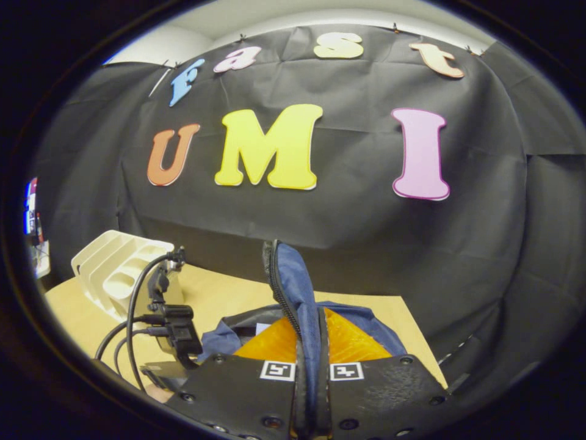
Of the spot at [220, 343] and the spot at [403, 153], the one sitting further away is the spot at [403, 153].
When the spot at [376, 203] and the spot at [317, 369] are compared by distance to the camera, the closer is the spot at [317, 369].
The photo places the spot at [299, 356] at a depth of 73 millimetres.
